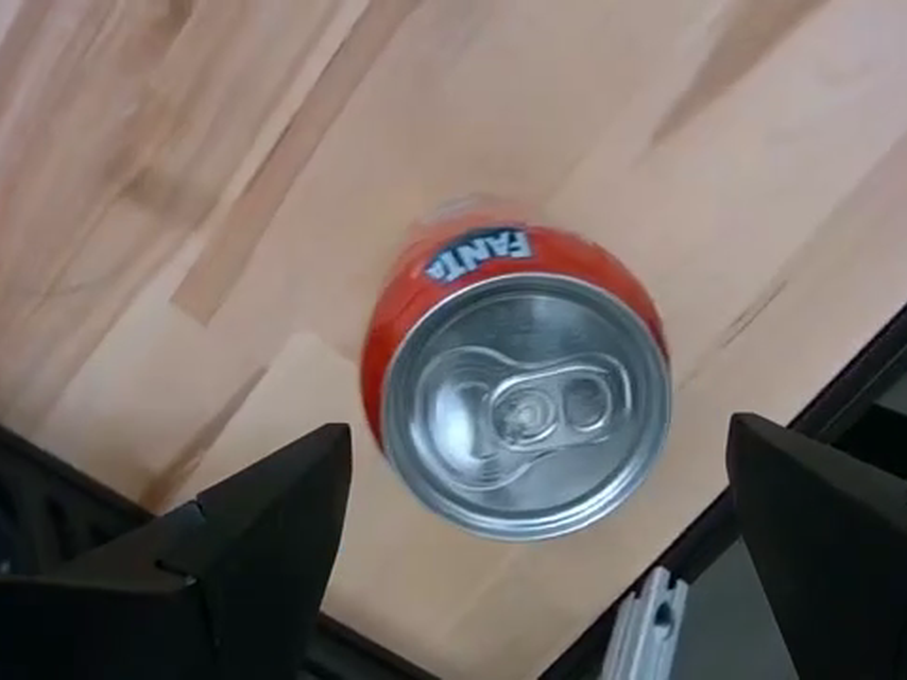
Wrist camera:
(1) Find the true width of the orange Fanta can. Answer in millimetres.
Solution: The orange Fanta can measures 62 mm across.
